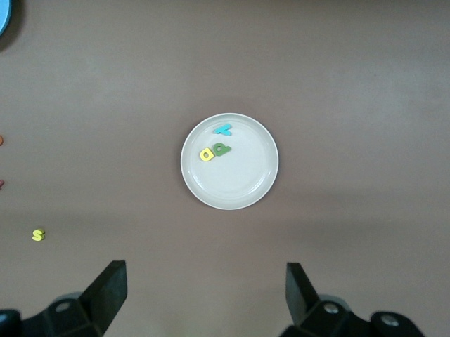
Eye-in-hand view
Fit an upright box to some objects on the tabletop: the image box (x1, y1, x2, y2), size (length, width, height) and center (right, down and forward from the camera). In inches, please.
1. white plate: [181, 113, 278, 210], [7.7, 7.7, 0.7], [0.4, -0.5, 22.4] in

